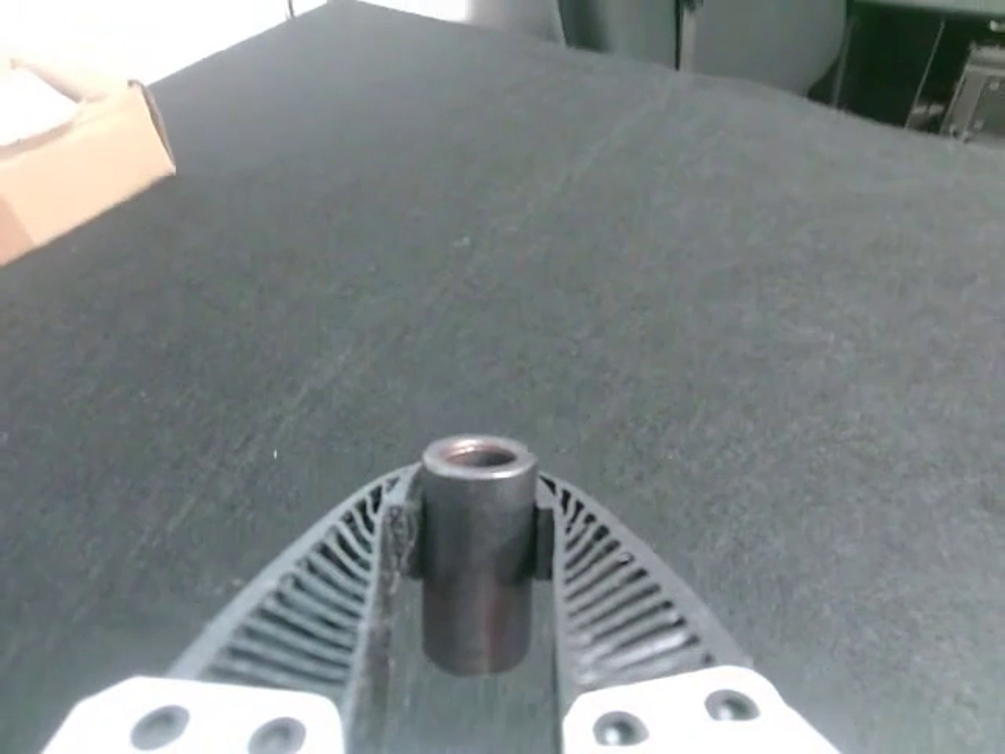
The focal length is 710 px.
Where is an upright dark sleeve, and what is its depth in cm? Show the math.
Position in the image: (476, 550)
Edge pixels: (477, 434), (477, 674)
Apparent size = 674 - 434 = 240 px
Physical size ≈ 4.2 cm
Distance from the camera = focal length × physical size / apparent size = 710 × 4.2 / 240 = 12.4 cm
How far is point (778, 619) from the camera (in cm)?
19.8
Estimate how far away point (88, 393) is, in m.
0.28
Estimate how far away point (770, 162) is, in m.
0.36
